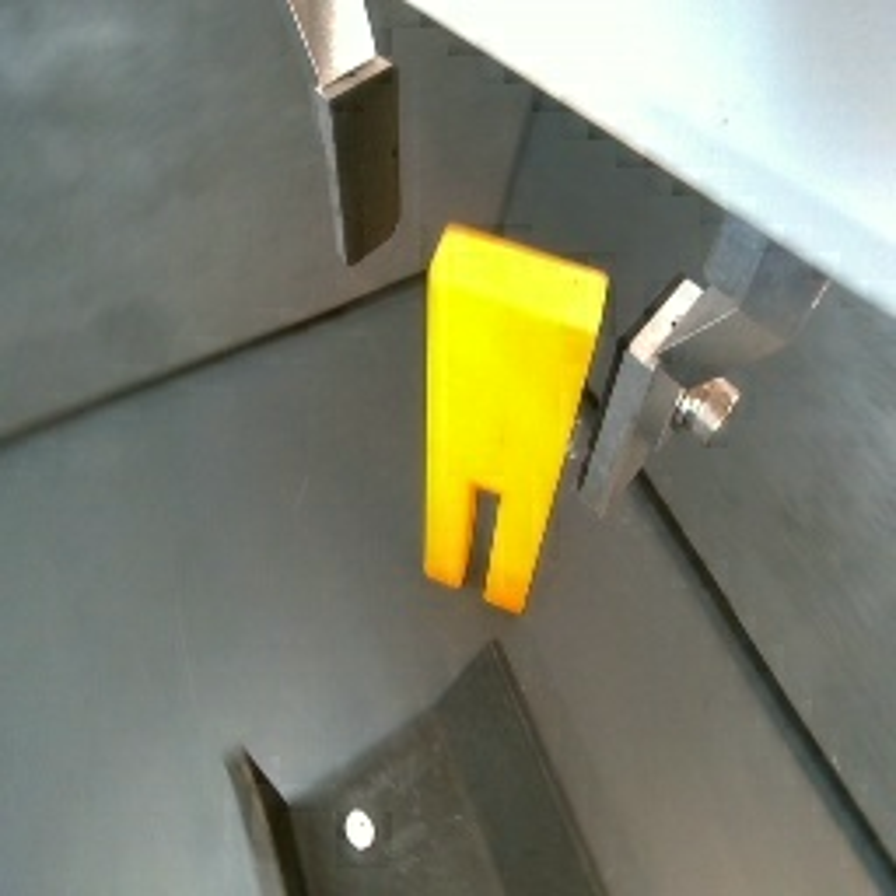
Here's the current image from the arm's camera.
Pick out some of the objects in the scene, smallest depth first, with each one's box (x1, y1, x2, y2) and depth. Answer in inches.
1. yellow block: [424, 224, 609, 612]; 6.6 in
2. black metal bracket: [228, 644, 606, 896]; 9.2 in

